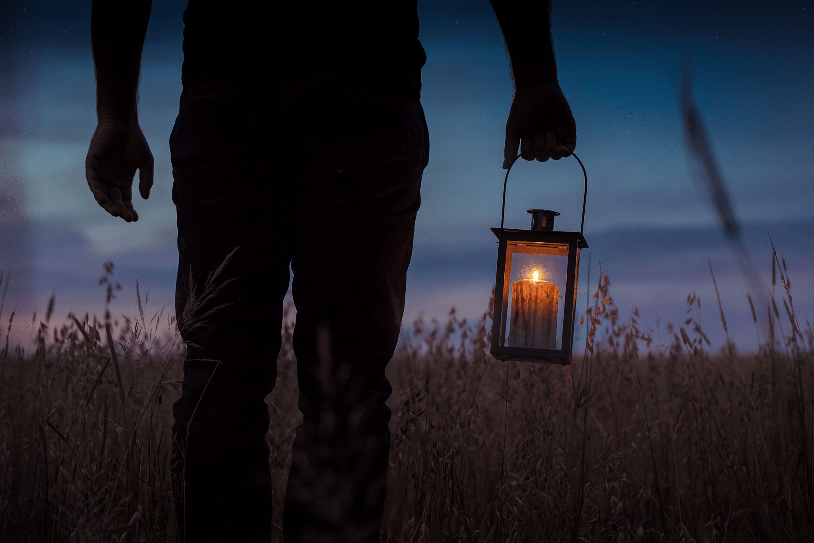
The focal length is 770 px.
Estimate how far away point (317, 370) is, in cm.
109.6
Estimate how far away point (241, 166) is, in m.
1.06
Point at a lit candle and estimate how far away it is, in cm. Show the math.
Location: (534, 313)
Edges: (532, 347), (535, 271)
Size in pixels = sqrt((535 - 532)**2 + (347 - 271)**2) = 76 px
Real size ~ 12.7 cm
Distance from the camera = focal length * real size / size in pixels = 770 * 12.7 / 76 = 128.7 cm
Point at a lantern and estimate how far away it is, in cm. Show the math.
Location: (535, 288)
Edges: (529, 360), (574, 154)
Size in pixels = sqrt((574 - 529)**2 + (360 - 154)**2) = 211 px
Real size ~ 34.5 cm
Distance from the camera = focal length * real size / size in pixels = 770 * 34.5 / 211 = 125.9 cm
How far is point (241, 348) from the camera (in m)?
1.09
